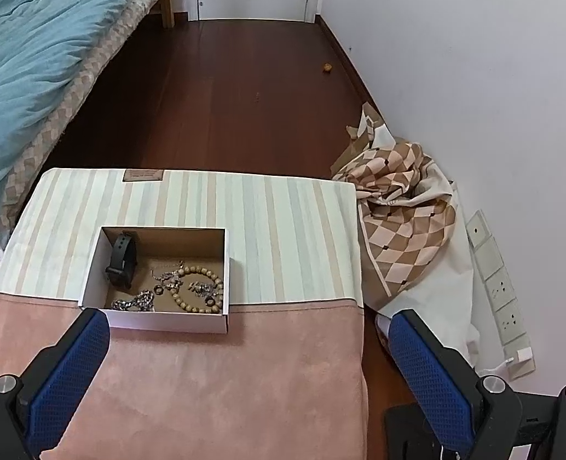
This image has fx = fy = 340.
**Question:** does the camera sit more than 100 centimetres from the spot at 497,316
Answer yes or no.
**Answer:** No

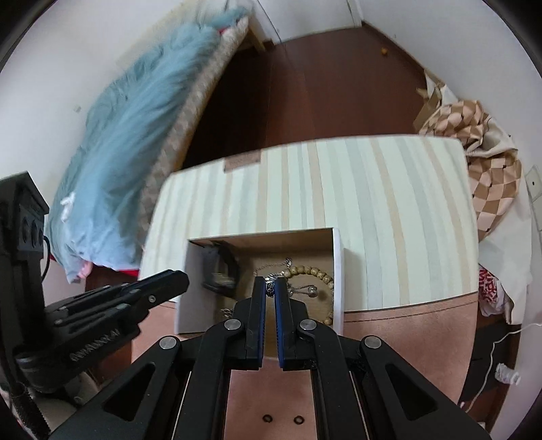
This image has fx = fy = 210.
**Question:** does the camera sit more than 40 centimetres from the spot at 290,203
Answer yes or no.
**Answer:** No

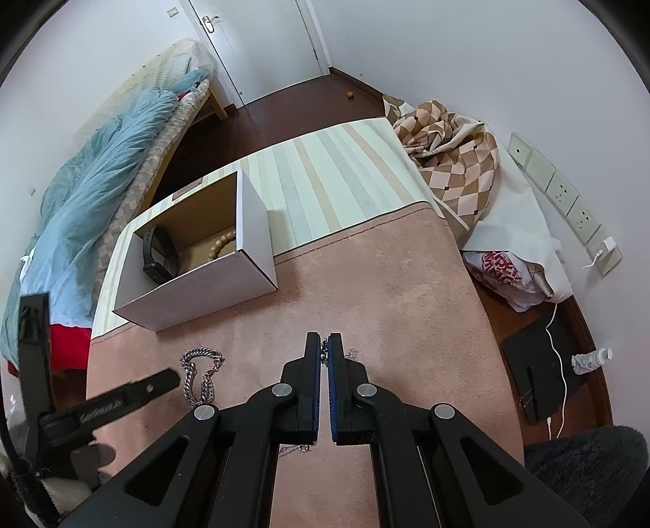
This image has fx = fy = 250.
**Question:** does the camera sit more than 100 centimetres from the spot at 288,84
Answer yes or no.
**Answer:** Yes

